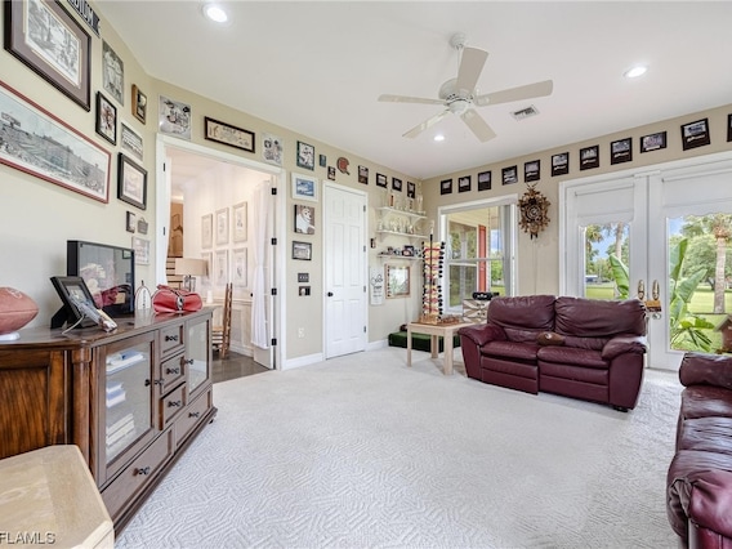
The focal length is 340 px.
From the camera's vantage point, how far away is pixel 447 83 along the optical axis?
2.64 m

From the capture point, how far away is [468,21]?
241 cm

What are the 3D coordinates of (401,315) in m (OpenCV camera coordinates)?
(0.64, 0.72, 6.07)

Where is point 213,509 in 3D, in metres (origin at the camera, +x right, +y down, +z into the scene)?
(-0.76, 1.17, 1.75)

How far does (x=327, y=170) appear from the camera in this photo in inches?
191

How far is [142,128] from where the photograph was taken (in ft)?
10.2

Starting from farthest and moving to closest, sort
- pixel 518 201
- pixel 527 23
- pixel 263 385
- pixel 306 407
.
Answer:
pixel 518 201
pixel 263 385
pixel 306 407
pixel 527 23

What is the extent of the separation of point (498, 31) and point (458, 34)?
295 mm

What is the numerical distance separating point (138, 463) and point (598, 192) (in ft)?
17.8

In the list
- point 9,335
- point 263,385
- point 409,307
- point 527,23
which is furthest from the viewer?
point 409,307

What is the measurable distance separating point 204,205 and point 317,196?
2372 mm

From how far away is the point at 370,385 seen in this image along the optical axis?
11.9ft

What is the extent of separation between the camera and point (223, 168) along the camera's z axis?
213 inches

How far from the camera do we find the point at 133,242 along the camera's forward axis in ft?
9.46

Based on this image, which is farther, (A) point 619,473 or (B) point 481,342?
(B) point 481,342

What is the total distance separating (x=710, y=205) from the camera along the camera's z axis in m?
3.69

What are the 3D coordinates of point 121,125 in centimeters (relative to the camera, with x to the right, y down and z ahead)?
(-187, -115, 273)

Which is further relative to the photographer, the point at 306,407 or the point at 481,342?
the point at 481,342

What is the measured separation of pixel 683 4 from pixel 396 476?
11.7 ft

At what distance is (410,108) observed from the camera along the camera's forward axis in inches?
146

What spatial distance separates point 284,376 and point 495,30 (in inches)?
151

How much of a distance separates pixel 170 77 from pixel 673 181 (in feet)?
18.3

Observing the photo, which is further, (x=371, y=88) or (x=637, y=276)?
(x=637, y=276)
